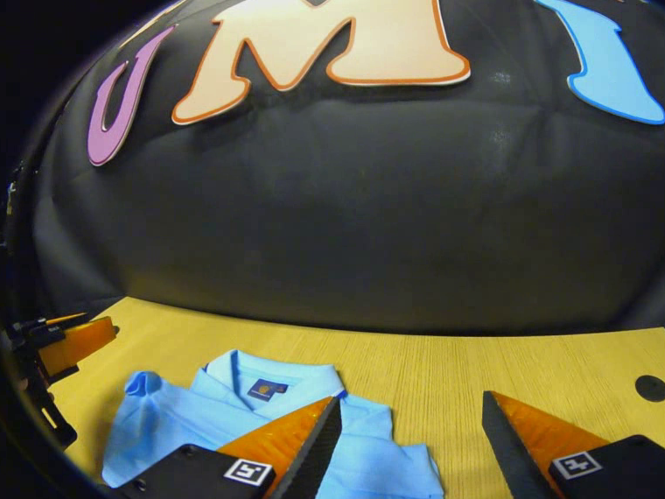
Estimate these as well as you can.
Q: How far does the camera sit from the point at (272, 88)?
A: The point at (272, 88) has a depth from the camera of 28.0 centimeters.
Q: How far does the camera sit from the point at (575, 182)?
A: The point at (575, 182) has a depth from the camera of 21.8 centimeters.
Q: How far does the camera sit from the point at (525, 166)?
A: The point at (525, 166) has a depth from the camera of 23.4 centimeters.
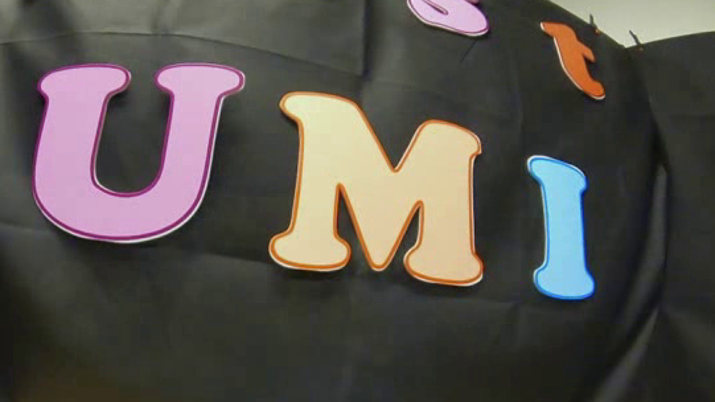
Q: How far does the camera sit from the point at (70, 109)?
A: The point at (70, 109) has a depth from the camera of 52.2 centimeters.
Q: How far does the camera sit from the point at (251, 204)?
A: The point at (251, 204) has a depth from the camera of 56.6 centimeters.
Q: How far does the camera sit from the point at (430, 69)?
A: The point at (430, 69) has a depth from the camera of 73.4 centimeters.
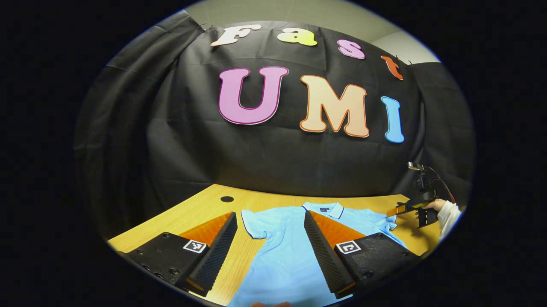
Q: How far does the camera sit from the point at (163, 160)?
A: The point at (163, 160) has a depth from the camera of 55.1 centimeters.
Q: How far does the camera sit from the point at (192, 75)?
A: The point at (192, 75) has a depth from the camera of 50.8 centimeters.
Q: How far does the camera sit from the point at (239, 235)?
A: The point at (239, 235) has a depth from the camera of 28.9 centimeters.
